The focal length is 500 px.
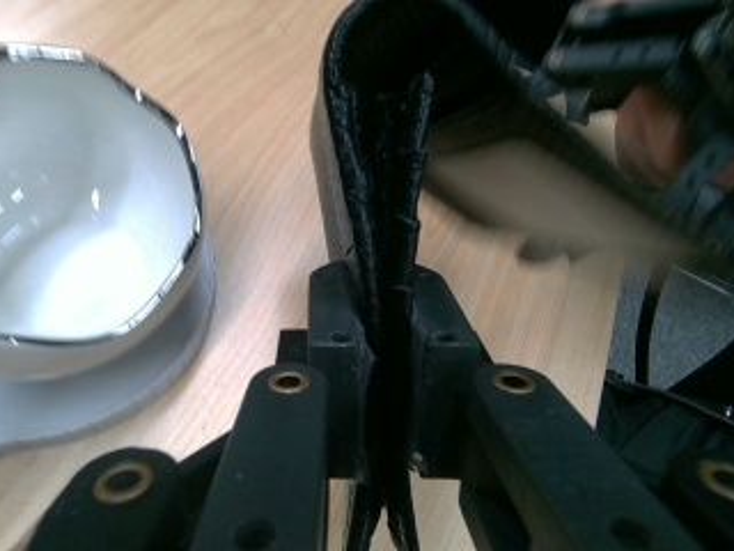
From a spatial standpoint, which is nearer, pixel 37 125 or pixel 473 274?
pixel 37 125

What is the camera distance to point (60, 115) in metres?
0.201

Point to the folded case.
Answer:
[386, 138]

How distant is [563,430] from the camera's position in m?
0.063

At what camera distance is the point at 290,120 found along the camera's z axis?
0.354 meters

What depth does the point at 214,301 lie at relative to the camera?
266 mm

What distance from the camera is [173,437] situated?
230 mm

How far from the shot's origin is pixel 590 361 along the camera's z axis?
0.315m

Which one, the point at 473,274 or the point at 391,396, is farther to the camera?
the point at 473,274

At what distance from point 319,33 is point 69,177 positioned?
0.256 m

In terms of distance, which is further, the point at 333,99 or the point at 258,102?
the point at 258,102

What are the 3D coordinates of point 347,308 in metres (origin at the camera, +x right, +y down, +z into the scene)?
(-0.004, 0.006, 0.091)

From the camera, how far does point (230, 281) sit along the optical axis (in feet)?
0.913

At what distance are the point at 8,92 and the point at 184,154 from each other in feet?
0.227

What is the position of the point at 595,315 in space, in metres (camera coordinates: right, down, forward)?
(0.146, 0.026, 0.334)

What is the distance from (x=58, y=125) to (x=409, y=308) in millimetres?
197

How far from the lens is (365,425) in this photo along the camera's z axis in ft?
0.291

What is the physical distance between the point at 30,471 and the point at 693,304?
54.06 inches
